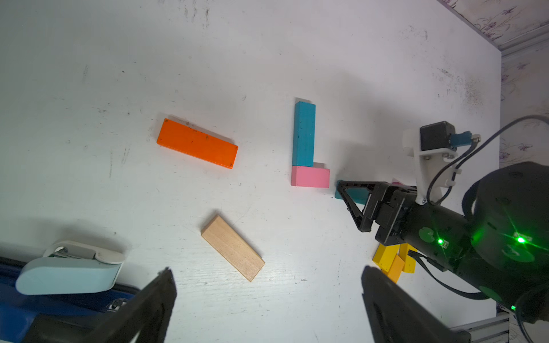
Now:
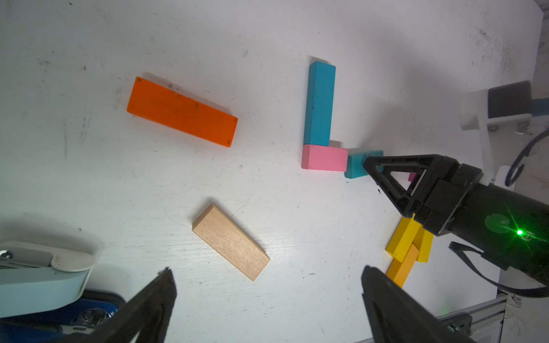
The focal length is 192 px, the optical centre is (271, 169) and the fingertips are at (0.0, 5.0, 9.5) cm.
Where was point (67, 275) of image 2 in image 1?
[106, 265]
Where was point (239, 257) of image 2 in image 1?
[238, 260]
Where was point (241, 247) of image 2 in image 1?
[240, 251]
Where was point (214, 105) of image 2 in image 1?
[220, 136]
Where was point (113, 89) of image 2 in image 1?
[147, 127]
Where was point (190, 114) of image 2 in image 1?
[201, 144]
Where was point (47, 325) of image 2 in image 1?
[88, 308]
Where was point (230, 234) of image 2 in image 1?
[231, 239]
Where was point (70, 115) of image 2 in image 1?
[116, 147]
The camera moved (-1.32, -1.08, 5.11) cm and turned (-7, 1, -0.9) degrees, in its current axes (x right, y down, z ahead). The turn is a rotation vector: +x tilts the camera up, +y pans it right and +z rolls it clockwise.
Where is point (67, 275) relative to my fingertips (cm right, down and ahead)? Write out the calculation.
In image 1: (106, 265)
Lens distortion: small
Without the rotation = (106, 265) rotated by (7, -1, 0.9) degrees = (107, 236)
Parallax in x = 107 - 67 = 40 px
Pixels from centre = 107 - 271 = -164 px
Depth = (focal length * move right - pixels from centre * move ahead) / parallax = (192 * (-1.32) - (-164) * 5.11) / 40 = (-253.44 - (-838.04)) / 40 = 584.6 / 40 = 14.6 cm
Right of the camera: about -15.5 cm
Down from the camera: about 7.6 cm
Offset = (right, down, depth) - fingertips = (-15.5, 7.6, 14.6) - (0.0, 5.0, 9.5) = (-15.5, 2.6, 5.1) cm
Between the fingers? no
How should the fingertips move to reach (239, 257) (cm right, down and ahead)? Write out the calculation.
In image 1: (238, 260)
Lens distortion: small
Without the rotation = (238, 260) rotated by (7, -1, 0.9) degrees = (235, 232)
Parallax in y = 232 - 257 = -25 px
Pixels from centre = 232 - 169 = 63 px
Depth = (focal length * move down - pixels from centre * move ahead) / parallax = (192 * (-1.08) - 63 * 5.11) / (-25) = (-207.36 - 321.93) / (-25) = -529.29 / (-25) = 21.2 cm
Right of the camera: about -3.6 cm
Down from the camera: about 9.2 cm
Offset = (right, down, depth) - fingertips = (-3.6, 9.2, 21.2) - (0.0, 5.0, 9.5) = (-3.6, 4.2, 11.7) cm
Between the fingers? no
